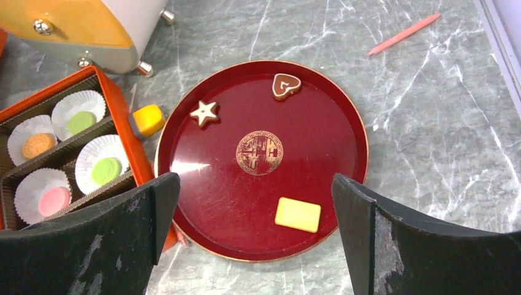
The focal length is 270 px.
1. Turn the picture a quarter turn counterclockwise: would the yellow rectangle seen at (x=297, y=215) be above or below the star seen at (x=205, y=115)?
above
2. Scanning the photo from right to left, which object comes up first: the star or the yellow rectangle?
the yellow rectangle
